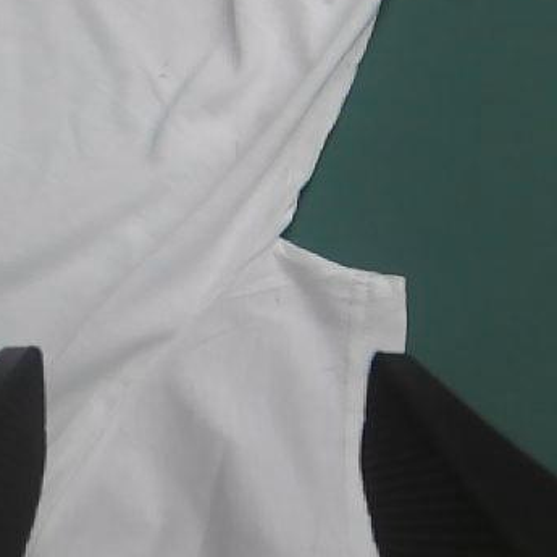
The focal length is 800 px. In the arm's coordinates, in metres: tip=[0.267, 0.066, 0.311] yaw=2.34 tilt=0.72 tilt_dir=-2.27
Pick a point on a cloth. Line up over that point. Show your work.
Cloth: at (5, 89)
Going straight down, the gripper lands at: (240, 460)
Error right in the image ≈ -0.117 m
Error up in the image ≈ 0.176 m
Image right, in the arm's axes = (cos(yaw), sin(yaw)) = (cos(2.34), sin(2.34)) = (-0.696, 0.718)
Image up, in the arm's axes = (-sin(yaw), cos(yaw)) = (-0.718, -0.696)
Move = error right × image right + error up × image up = -0.117 × (-0.696, 0.718) + 0.176 × (-0.718, -0.696) = (-0.045, -0.207) m
New position = tip + move = (0.267, 0.066) + (-0.045, -0.207) = (0.222, -0.141) m
Distance to move = √((-0.045)² + (-0.207)²) = 0.212 m
Lined up already (within 0.02 m)? 0.212 ≥ 0.02, so no
